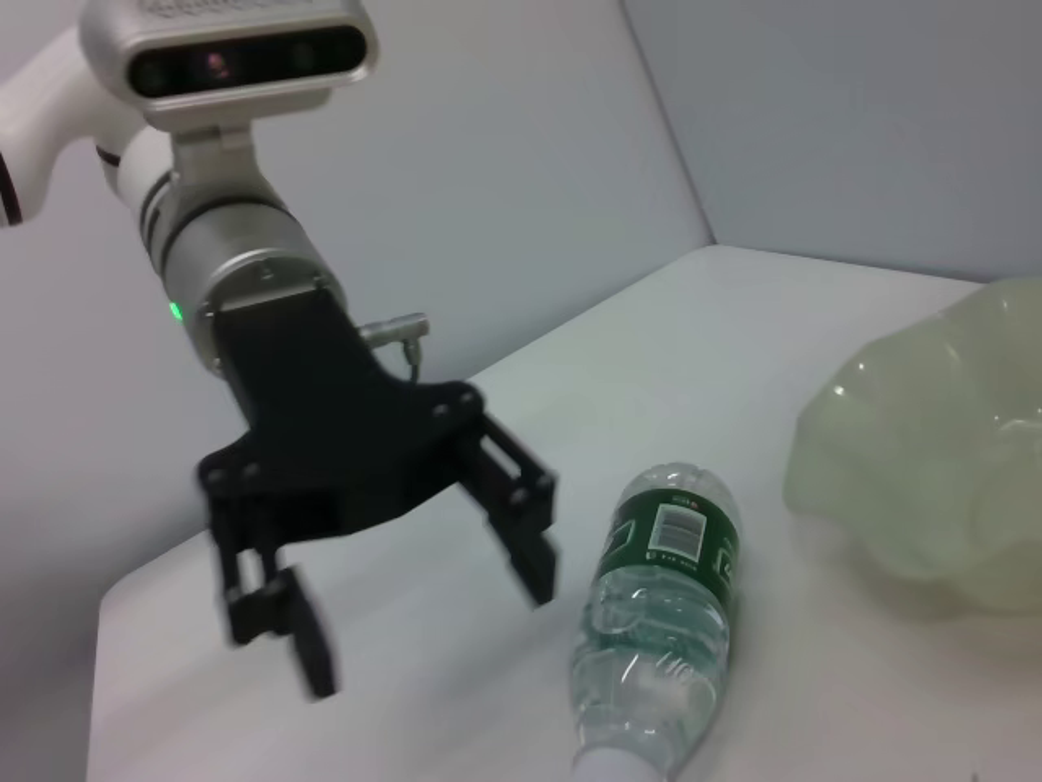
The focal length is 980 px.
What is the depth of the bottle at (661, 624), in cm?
38.4
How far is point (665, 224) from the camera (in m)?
0.895
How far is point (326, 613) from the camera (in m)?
0.600
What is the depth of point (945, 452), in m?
0.460
